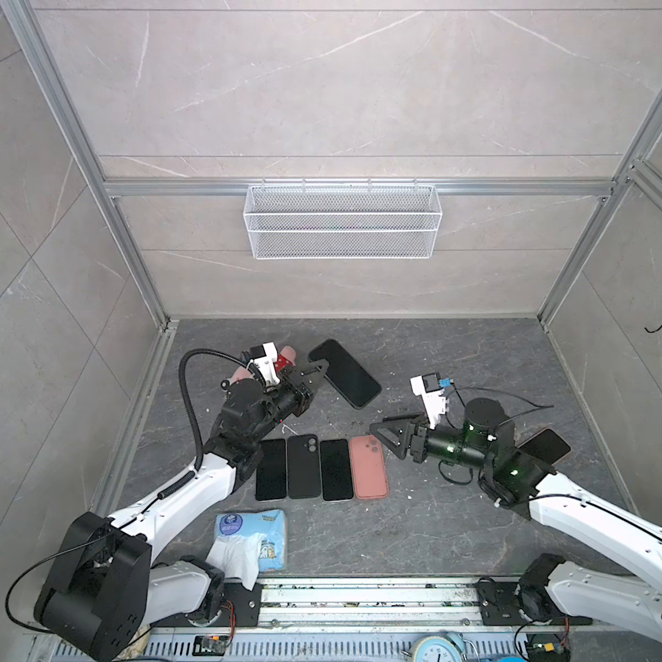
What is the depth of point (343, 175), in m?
0.929
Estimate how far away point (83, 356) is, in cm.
90.8
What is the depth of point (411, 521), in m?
0.851
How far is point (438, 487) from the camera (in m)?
0.901
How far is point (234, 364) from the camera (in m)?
0.726
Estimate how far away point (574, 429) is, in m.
0.999
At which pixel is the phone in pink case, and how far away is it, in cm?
(336, 478), 90.6 cm
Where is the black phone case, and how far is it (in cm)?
(304, 459), 92.7 cm
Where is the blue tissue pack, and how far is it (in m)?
(271, 523), 0.795 m
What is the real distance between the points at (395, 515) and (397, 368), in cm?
39.9
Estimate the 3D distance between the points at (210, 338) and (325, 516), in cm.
61.3
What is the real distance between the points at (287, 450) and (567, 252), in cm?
92.0
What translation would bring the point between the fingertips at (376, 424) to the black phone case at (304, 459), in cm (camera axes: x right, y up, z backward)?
-14.7, -11.7, -19.4
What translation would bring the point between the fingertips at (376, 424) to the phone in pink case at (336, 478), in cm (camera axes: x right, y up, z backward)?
-7.2, -15.2, -17.3
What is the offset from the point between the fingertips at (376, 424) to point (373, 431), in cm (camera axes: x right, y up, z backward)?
-0.9, -0.5, 3.4
